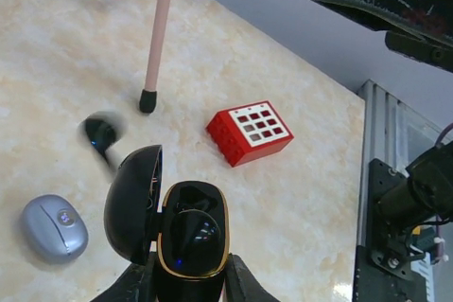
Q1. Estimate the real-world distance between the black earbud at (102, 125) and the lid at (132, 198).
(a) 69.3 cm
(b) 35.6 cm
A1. (b) 35.6 cm

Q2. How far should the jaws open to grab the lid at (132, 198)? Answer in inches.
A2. 0.6 in

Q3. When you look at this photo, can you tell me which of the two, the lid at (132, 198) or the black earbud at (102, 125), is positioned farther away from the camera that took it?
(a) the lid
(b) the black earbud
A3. (b) the black earbud

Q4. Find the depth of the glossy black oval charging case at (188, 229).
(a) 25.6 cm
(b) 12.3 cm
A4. (b) 12.3 cm

